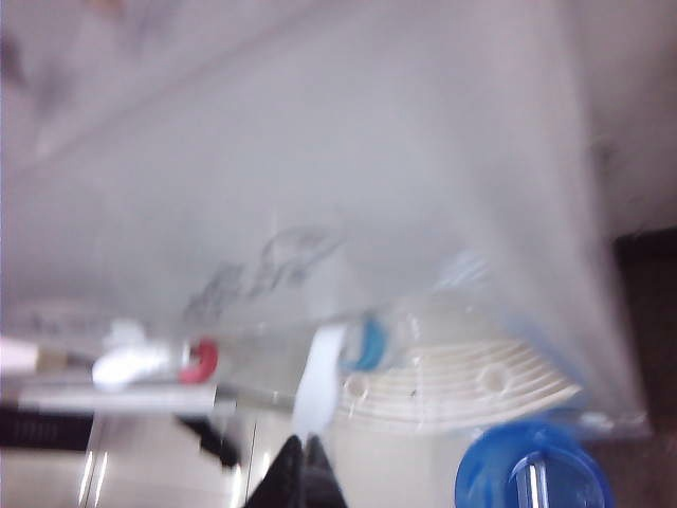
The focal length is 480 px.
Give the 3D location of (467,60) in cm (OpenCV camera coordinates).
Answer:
(1.8, -2.9, 7.2)

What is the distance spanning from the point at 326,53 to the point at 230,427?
130.6 cm

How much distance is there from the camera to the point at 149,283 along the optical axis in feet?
0.504

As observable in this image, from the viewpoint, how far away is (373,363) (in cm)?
20.8

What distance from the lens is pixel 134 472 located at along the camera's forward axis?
1.370 m

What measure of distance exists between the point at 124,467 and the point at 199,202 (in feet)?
5.117

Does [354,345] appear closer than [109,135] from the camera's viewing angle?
No

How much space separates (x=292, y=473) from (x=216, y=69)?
0.222ft

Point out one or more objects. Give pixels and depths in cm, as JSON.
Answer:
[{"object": "blue round cap", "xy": [529, 476], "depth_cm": 72.7}, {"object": "cream drip grille", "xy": [465, 386], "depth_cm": 37.2}]

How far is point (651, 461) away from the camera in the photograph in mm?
627

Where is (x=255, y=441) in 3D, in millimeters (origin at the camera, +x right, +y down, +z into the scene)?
(-219, 466, 1188)

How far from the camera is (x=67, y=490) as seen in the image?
4.904 ft

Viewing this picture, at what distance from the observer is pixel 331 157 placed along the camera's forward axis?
92mm

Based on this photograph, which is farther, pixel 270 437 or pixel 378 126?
pixel 270 437

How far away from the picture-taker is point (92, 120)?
8.4 centimetres

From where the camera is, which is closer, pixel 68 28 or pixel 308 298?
pixel 68 28

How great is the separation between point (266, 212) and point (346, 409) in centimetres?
34.3

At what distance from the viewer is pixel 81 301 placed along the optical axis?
0.174 metres
